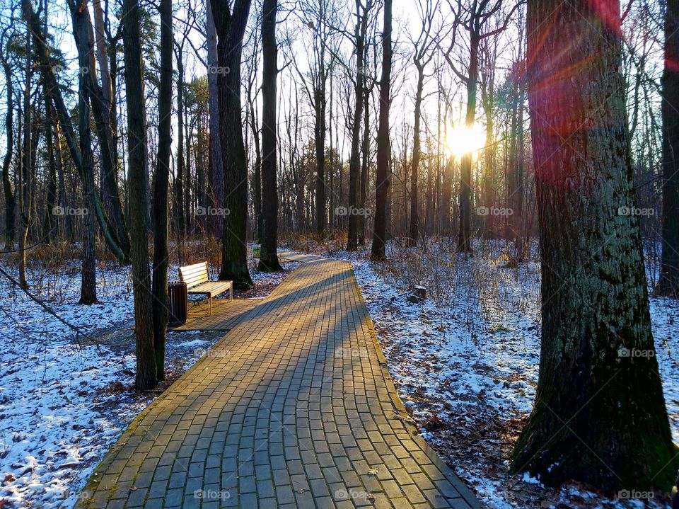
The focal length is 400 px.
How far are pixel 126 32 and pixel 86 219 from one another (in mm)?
6045

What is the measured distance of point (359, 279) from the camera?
1369cm

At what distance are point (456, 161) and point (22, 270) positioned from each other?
90.4 ft

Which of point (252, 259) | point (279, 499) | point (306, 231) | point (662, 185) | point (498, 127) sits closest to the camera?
point (279, 499)

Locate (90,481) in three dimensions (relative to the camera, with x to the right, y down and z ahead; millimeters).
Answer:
(-1746, 1595, 2822)

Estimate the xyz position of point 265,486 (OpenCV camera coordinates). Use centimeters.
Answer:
(-50, 158, 274)

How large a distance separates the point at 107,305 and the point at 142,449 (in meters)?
7.12

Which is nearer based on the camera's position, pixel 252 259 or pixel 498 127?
pixel 252 259

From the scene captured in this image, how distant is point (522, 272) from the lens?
13094mm

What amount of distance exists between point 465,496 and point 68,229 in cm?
2775

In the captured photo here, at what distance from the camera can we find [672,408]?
4055mm

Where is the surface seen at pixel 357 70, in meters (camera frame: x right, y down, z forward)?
(0.99, -10.05, 21.97)

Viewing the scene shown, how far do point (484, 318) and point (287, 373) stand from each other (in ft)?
14.1

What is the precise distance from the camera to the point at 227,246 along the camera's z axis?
11703 millimetres

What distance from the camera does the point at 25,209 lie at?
1267 cm

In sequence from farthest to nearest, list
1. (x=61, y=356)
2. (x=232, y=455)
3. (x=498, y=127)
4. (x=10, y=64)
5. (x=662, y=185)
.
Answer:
(x=498, y=127) > (x=10, y=64) > (x=662, y=185) > (x=61, y=356) > (x=232, y=455)

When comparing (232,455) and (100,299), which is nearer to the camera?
(232,455)

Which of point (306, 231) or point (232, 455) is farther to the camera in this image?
point (306, 231)

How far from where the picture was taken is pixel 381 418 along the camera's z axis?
3787mm

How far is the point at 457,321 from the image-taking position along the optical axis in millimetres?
7586

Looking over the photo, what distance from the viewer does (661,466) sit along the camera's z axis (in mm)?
2547

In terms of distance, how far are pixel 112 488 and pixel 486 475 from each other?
2.64 meters

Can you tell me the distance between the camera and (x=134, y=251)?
456 cm
